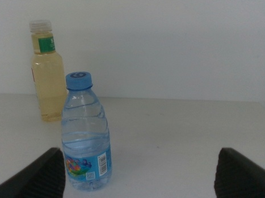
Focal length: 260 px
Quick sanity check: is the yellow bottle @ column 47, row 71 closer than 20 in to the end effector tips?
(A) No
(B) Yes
B
